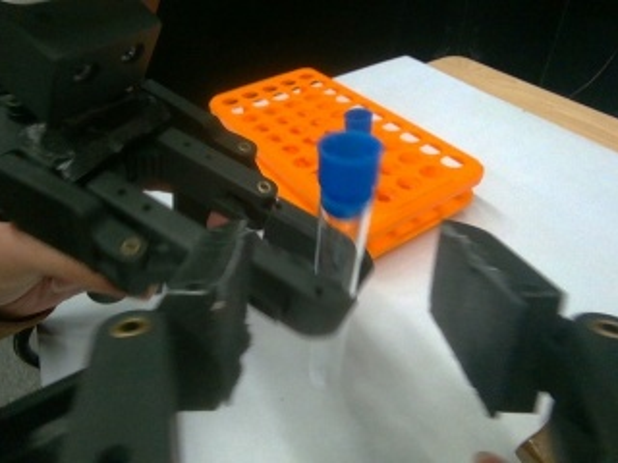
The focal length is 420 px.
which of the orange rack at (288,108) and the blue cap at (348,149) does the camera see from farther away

The orange rack

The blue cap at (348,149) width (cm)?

~1.4 cm

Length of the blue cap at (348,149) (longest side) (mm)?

~22 mm

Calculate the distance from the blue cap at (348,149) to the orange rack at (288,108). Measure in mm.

~305 mm

